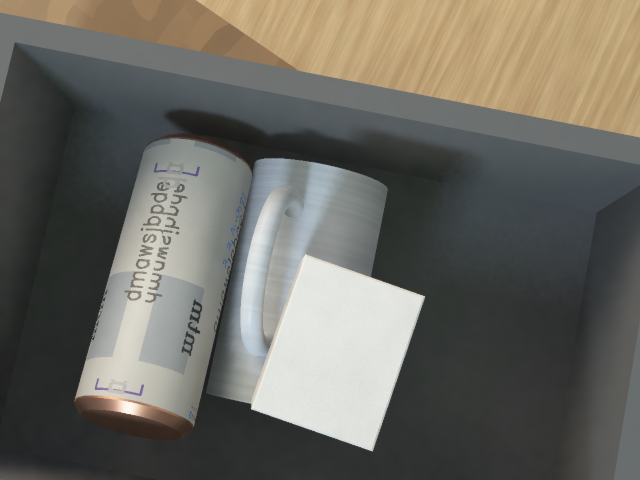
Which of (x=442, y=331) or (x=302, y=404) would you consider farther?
(x=442, y=331)

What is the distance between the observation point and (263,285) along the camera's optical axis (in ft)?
1.592

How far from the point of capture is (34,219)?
0.562m

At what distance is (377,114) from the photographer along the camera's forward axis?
477 millimetres

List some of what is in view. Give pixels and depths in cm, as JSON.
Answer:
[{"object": "box", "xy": [337, 352], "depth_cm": 44.6}]

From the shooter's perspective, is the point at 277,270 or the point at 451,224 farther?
the point at 451,224

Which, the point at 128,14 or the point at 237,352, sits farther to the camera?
the point at 128,14

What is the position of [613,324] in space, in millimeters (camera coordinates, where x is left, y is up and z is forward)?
(-131, -38, 506)

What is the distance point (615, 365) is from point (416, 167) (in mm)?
143

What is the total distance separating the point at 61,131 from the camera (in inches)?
22.79

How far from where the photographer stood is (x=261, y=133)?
1.840ft

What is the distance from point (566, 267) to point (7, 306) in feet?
0.918

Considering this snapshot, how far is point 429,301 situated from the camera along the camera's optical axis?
58.2 cm

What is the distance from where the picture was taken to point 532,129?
474 millimetres

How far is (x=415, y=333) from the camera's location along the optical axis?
0.580 m

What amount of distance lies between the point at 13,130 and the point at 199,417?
6.82 inches

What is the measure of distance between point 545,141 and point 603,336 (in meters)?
0.104

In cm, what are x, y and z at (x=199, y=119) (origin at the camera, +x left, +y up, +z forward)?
(5.9, 5.9, 55.8)
